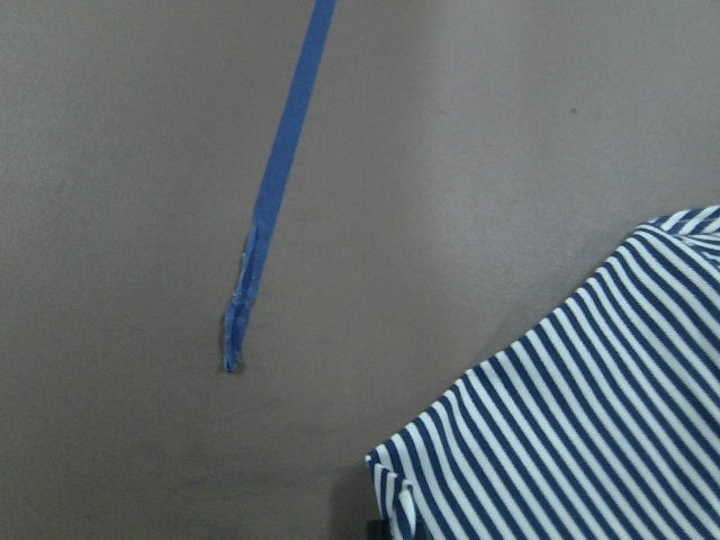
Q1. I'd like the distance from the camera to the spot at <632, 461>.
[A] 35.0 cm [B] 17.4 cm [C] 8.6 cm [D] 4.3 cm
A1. B

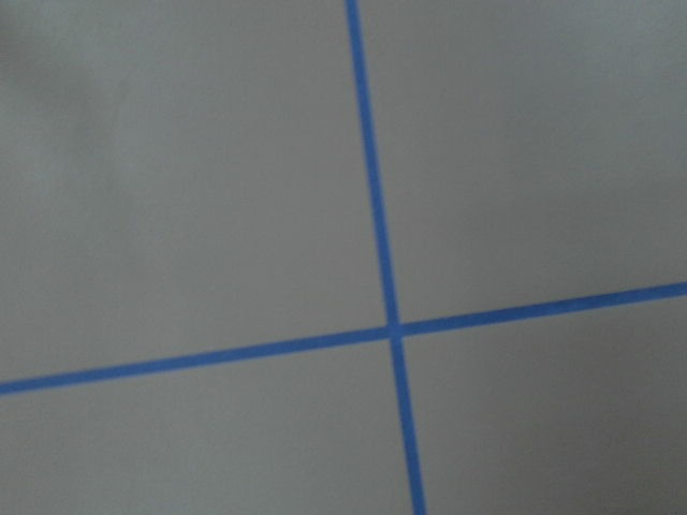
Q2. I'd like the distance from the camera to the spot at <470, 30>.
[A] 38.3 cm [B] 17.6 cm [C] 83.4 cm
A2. A

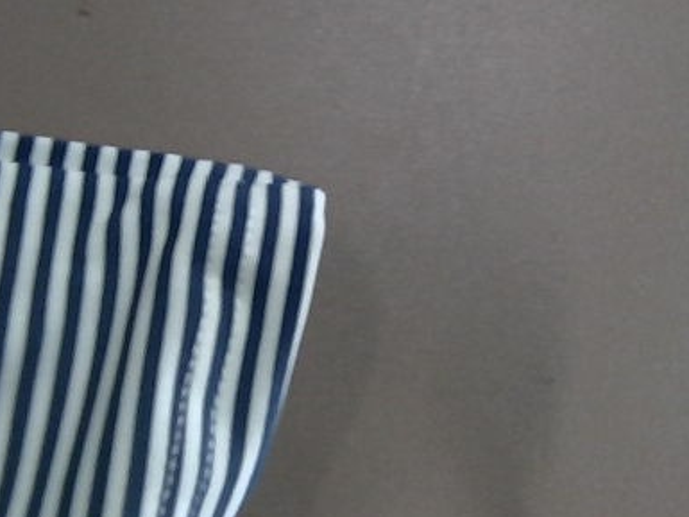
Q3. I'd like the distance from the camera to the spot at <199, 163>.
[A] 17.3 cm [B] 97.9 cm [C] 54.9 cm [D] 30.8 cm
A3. A

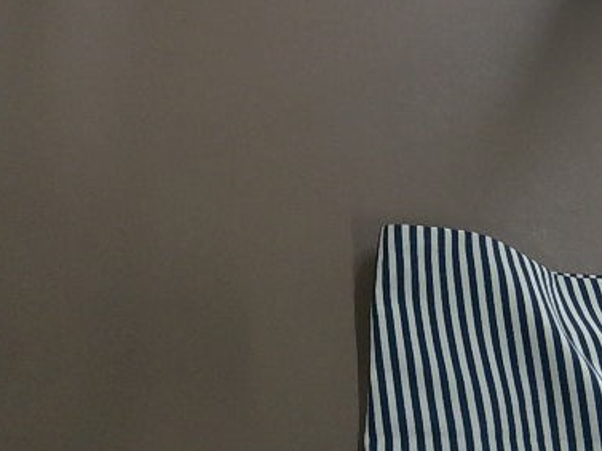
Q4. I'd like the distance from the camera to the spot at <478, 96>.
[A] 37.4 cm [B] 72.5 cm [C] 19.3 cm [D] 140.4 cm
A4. A

